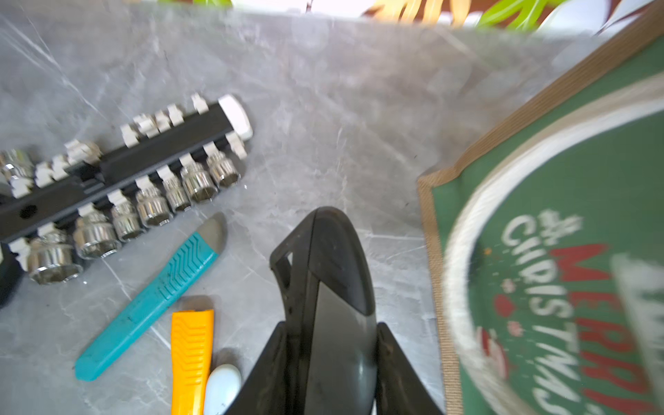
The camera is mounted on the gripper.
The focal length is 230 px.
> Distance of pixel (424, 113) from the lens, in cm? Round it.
31 centimetres.
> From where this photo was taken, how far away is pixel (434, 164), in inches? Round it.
11 inches from the camera.
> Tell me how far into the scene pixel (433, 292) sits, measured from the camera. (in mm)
Approximately 246 millimetres.
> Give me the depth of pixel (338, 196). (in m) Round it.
Pixel (338, 196) sits about 0.27 metres away.
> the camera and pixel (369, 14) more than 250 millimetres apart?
Yep.
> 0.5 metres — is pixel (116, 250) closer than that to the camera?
Yep.
